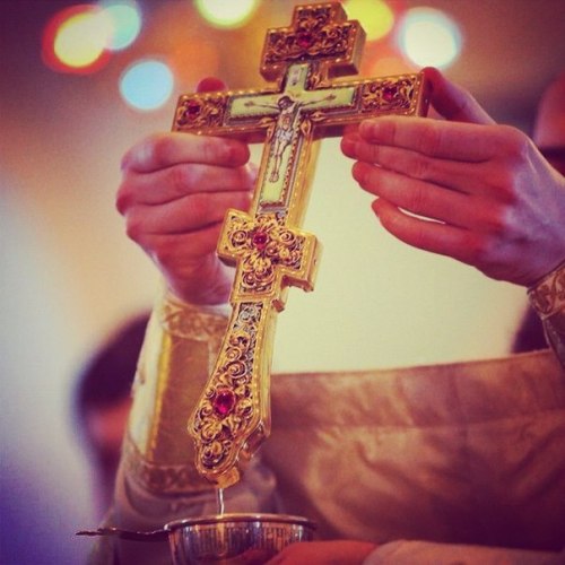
### Estimate the real-world distance between the bowl rim located at <240, 520> and the figure of christ located at <285, 125>. No need to be exact. Reply in plain English.
That's roughly 32 cm.

### Guess how far the bowl rim is from the lens. No need to be exact. Reply in plain English.
89 cm or so.

### If you measured from the camera, how much farther would pixel <519, 342> be than the figure of christ located at <285, 125>? No need to be exact. Reply in plain English.
Roughly 21 cm.

